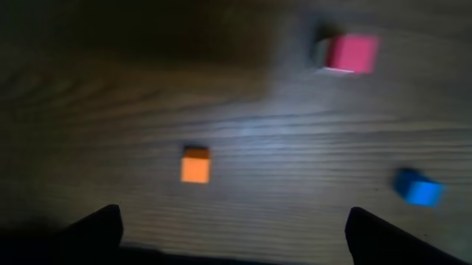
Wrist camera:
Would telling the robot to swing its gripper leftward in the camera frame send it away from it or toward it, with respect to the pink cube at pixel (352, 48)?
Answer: away from it
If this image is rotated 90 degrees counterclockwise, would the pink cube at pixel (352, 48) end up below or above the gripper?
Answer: above
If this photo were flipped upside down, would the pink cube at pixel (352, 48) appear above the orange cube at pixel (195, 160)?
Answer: no
